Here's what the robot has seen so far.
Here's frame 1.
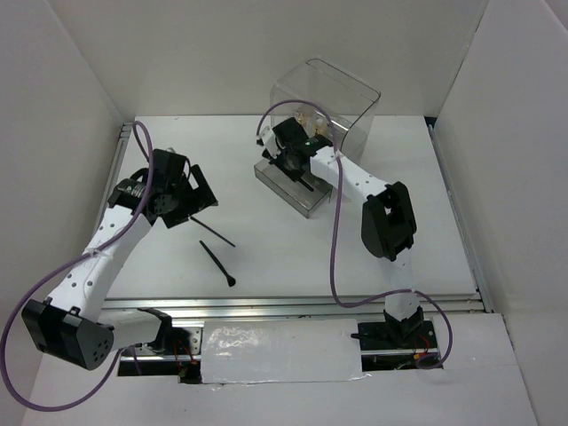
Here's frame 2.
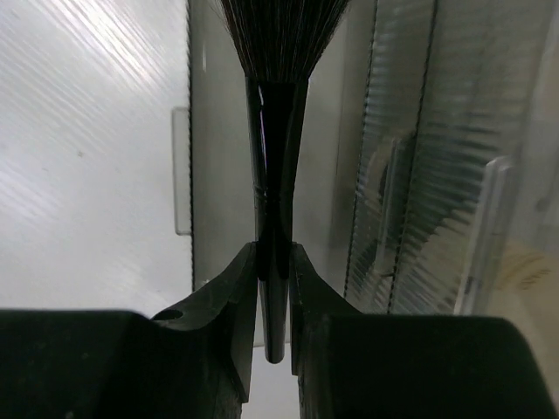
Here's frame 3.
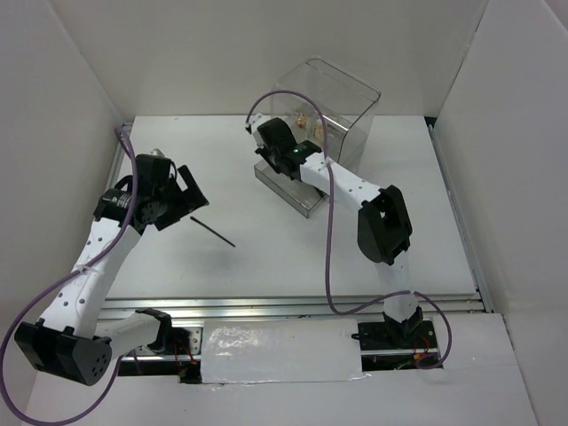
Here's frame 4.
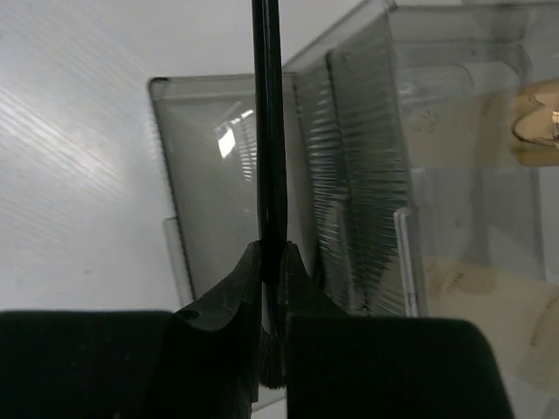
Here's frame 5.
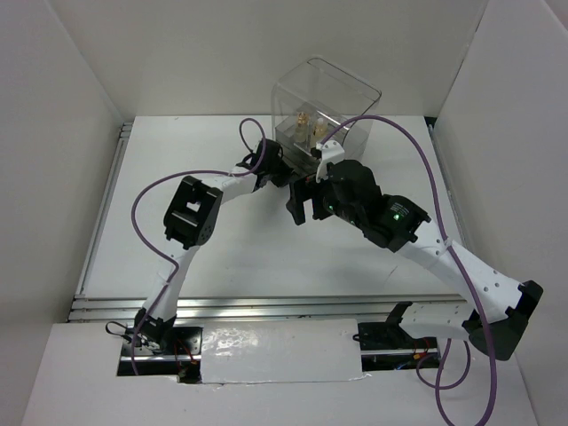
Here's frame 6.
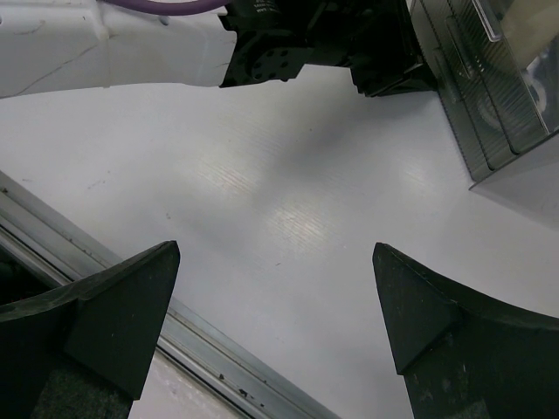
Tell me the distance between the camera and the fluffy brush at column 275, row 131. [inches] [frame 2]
4.3 inches

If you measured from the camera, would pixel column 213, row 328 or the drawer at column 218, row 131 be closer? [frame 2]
Pixel column 213, row 328

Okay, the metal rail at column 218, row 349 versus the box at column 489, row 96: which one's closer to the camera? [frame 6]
The box

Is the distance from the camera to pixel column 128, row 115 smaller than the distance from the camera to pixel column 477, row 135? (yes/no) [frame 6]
No

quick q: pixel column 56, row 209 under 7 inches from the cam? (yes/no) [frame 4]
No

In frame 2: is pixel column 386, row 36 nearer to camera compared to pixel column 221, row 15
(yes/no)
Yes

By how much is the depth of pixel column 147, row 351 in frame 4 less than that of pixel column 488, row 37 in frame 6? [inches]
9.8 inches

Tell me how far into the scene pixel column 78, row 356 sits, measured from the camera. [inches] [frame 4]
1.2 inches

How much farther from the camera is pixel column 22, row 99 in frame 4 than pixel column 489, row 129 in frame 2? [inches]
4.6 inches

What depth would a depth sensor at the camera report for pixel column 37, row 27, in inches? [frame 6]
6.9 inches

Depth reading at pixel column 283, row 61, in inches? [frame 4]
11.5 inches

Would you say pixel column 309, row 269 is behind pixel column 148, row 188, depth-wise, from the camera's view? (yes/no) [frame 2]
No

